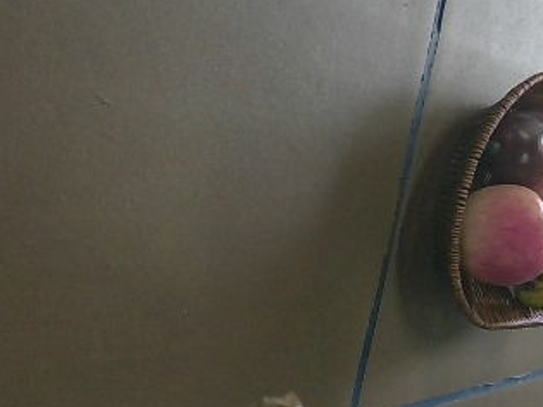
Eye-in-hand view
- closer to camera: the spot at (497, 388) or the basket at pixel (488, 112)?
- the basket at pixel (488, 112)
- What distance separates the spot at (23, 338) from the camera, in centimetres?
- about 41.1 cm
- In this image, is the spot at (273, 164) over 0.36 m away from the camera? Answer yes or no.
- yes
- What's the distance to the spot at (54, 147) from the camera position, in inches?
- about 15.8 in
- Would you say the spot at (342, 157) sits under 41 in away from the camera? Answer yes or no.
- yes
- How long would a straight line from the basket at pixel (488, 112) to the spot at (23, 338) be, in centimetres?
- about 40.7 cm
